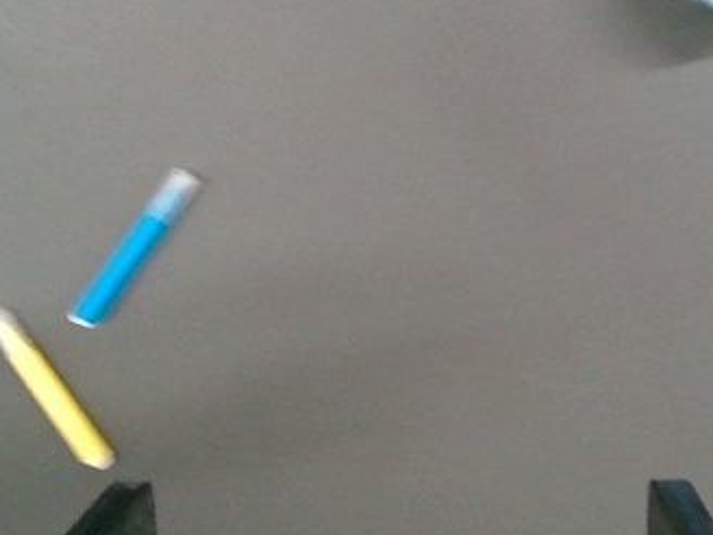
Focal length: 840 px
Question: Who's closer to the camera, pixel (683,183) or pixel (144,440)?
Answer: Pixel (683,183)

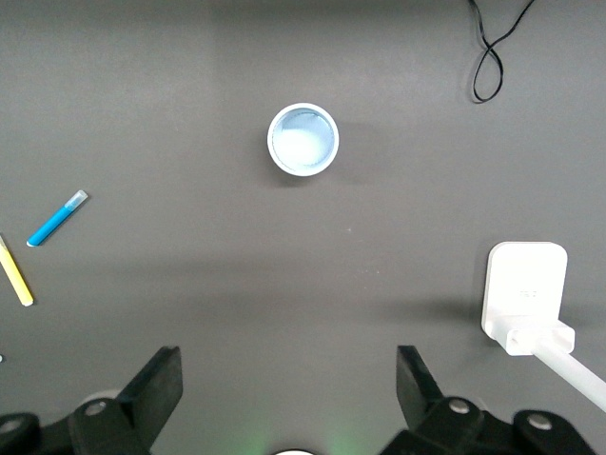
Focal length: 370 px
Question: Who's closer to the camera, pixel (173,418) or pixel (490,140)?
Answer: Pixel (490,140)

